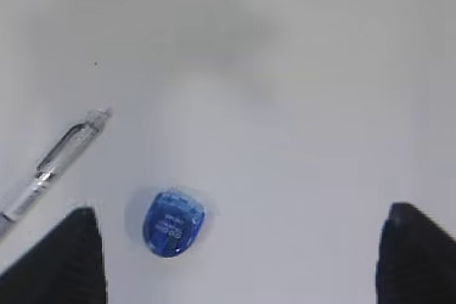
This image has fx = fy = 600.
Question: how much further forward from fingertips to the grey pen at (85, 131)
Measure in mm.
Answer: 275 millimeters.

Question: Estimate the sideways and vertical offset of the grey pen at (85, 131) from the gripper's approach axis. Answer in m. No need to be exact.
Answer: Left by 0.10 meters, down by 0.12 meters.

